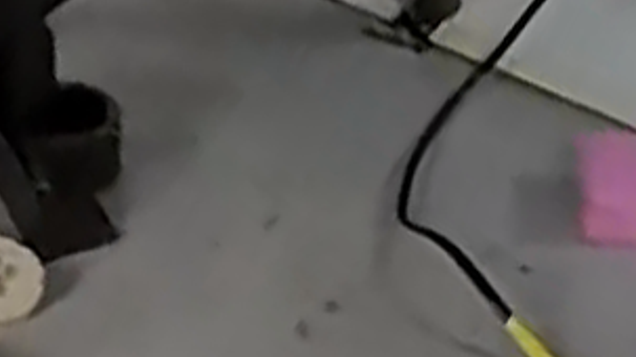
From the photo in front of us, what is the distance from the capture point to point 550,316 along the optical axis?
0.629 meters

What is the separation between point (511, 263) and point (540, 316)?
3.8 centimetres

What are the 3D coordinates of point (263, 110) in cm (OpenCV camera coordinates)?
(-2.9, -3.7, 79.5)

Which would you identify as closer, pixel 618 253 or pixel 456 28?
pixel 618 253

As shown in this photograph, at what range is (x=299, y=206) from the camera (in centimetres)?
68.5

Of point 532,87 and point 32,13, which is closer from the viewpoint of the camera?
point 32,13

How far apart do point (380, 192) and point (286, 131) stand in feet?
0.304

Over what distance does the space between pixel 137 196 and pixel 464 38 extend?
0.224m

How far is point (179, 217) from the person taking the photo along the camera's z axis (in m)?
0.705

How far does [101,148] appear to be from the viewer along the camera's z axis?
70.1 centimetres

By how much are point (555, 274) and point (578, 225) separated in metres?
0.037

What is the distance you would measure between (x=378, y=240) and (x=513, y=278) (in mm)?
62

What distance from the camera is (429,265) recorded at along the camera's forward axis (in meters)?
0.636

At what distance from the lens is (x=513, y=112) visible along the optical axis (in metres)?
0.758

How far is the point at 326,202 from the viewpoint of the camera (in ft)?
2.250

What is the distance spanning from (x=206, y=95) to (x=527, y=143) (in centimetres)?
18.0

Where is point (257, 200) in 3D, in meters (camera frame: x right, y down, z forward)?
(-0.029, 0.010, 0.699)

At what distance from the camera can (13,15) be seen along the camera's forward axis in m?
0.660

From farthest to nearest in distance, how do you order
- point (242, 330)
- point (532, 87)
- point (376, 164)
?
point (532, 87), point (376, 164), point (242, 330)

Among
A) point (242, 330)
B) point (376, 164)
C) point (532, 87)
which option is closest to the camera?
point (242, 330)

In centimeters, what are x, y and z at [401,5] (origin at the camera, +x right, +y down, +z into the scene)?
(5.0, -10.4, 88.0)

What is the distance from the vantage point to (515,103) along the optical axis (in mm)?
766

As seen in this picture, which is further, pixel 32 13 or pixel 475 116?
pixel 475 116
